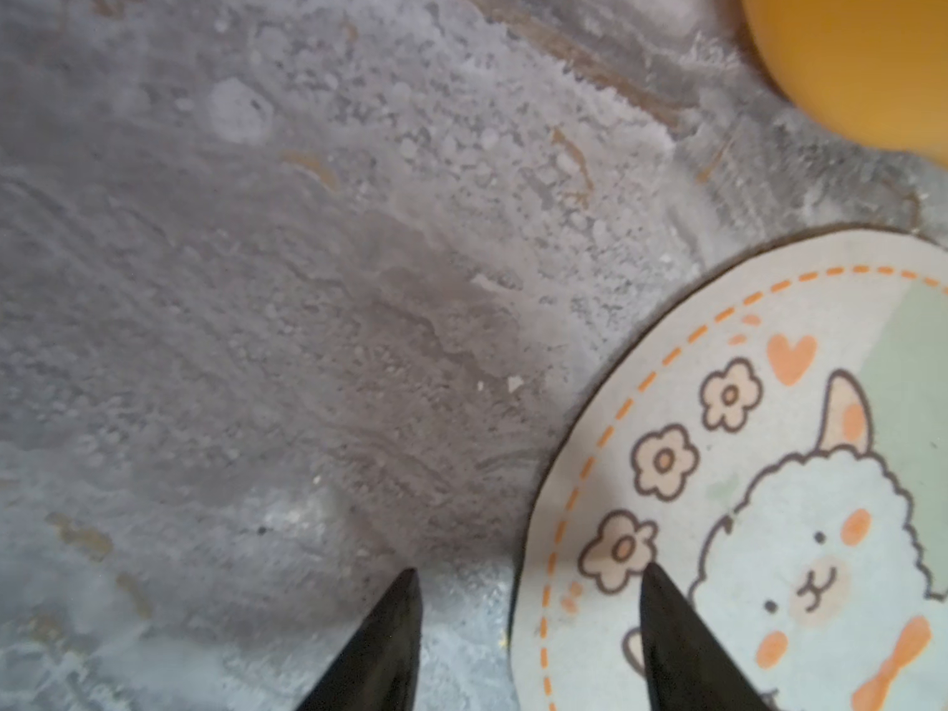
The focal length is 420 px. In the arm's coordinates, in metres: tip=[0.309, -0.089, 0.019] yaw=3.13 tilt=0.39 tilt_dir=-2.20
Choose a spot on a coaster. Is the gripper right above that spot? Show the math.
Coaster: pixel (851, 481)
Spot straight below the gripper: (528, 561)
Gap right in the picture: about 0.094 m
Gap up in the picture: about 0.009 m
Picture right, in the arm's axes = (cos(yaw), sin(yaw)) = (cos(3.13), sin(3.13)) = (-1.000, 0.012)
Picture up, in the arm's axes = (-sin(yaw), cos(yaw)) = (-0.012, -1.000)
Move = gap right * picture right + gap up * picture up = 0.094 * (-1.000, 0.012) + 0.009 * (-0.012, -1.000) = (-0.094, -0.008) m
Goal = tip + move = (0.309, -0.089) + (-0.094, -0.008) = (0.215, -0.097) m
Length of the move = sqrt((-0.094)^2 + (-0.008)^2) = 0.094 m
Lined up (within 0.02 m)? 0.094 >= 0.02, so no
